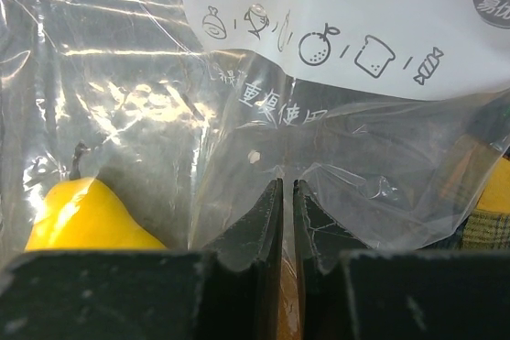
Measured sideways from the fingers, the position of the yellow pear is 0.090 meters to the left.
